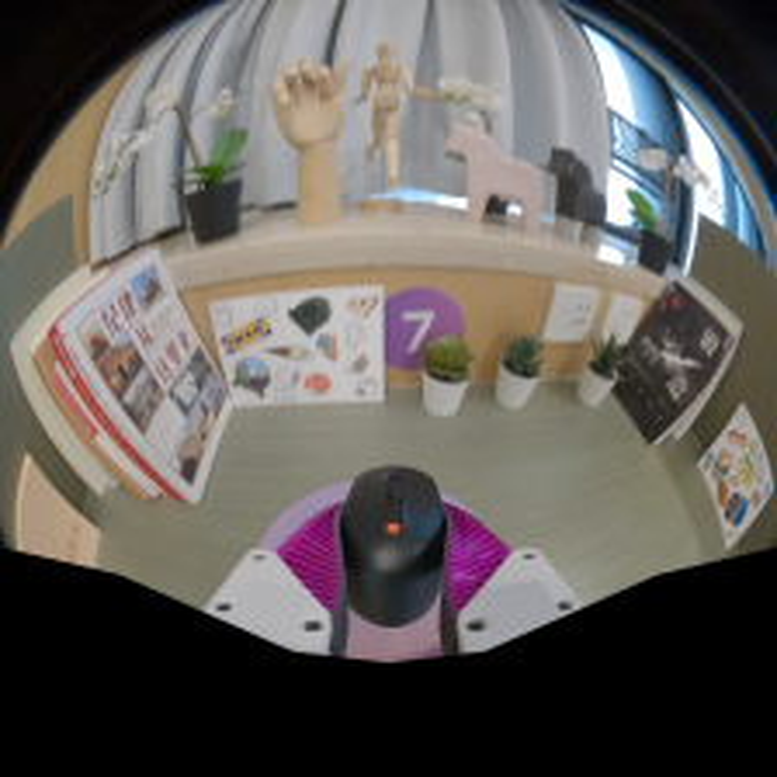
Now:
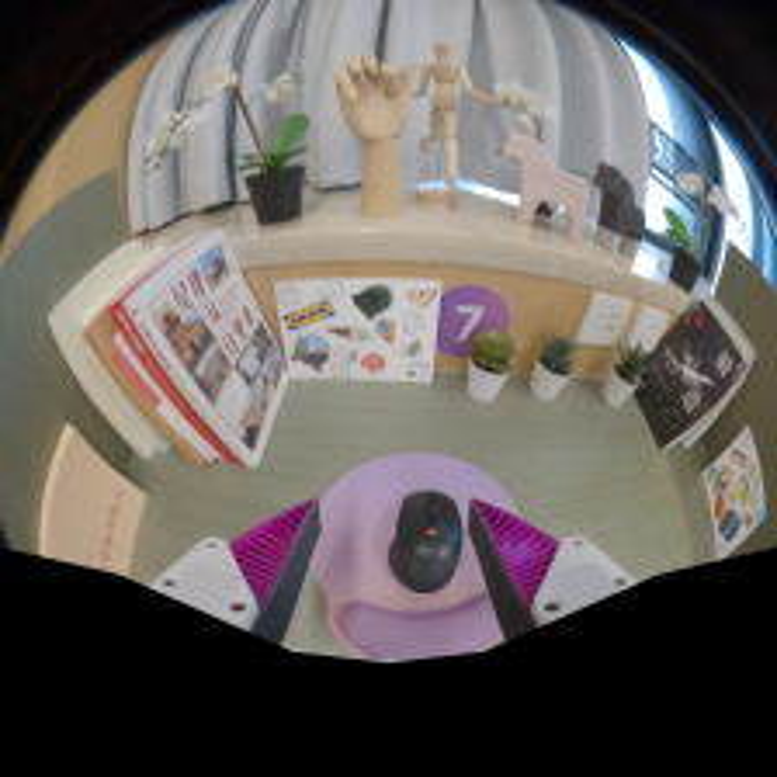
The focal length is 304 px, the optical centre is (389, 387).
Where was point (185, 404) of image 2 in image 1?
[117, 433]
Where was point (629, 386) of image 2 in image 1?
[607, 382]
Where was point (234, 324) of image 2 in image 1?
[168, 348]
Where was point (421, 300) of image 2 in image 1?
[362, 309]
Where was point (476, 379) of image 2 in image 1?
[432, 392]
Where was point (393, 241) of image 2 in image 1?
[327, 245]
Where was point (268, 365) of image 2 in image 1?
[208, 393]
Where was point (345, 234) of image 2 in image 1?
[275, 243]
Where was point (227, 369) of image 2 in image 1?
[159, 396]
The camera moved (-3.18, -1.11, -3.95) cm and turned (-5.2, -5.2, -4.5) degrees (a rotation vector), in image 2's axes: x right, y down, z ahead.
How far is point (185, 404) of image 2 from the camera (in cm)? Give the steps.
Match in image 1: (117, 433)
Lens distortion: too large to triangulate
Estimated depth: about 25.7 cm
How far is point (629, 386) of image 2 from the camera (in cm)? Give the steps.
Match in image 1: (607, 382)
Lens distortion: too large to triangulate
Estimated depth: about 37.1 cm
